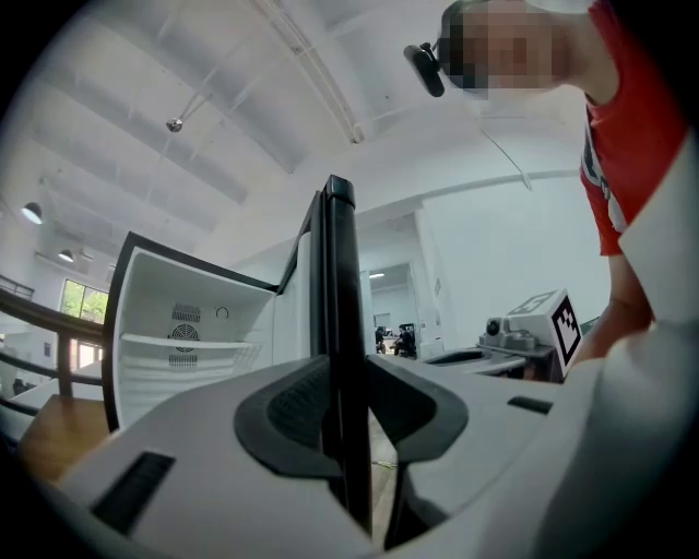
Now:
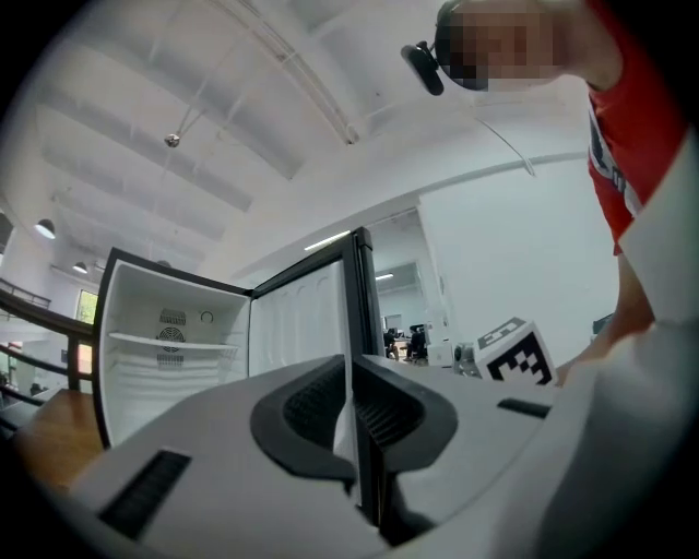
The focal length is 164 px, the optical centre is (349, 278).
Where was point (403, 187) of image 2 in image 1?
[407, 191]
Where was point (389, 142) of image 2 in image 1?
[394, 145]
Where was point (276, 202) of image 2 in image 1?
[275, 196]
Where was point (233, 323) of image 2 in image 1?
[254, 320]
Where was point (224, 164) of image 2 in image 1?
[223, 153]
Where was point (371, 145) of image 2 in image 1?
[376, 147]
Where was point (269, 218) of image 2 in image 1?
[266, 212]
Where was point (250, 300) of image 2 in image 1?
[275, 296]
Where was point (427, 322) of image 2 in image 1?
[420, 321]
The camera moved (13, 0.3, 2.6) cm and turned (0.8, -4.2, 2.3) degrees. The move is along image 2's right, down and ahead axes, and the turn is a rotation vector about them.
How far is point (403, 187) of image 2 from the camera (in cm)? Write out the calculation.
In image 1: (407, 191)
Lens distortion: too large to triangulate
Depth by eye ≈ 139.5 cm
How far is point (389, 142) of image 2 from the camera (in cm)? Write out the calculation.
In image 1: (394, 145)
Lens distortion: too large to triangulate
Depth by eye ≈ 165.2 cm
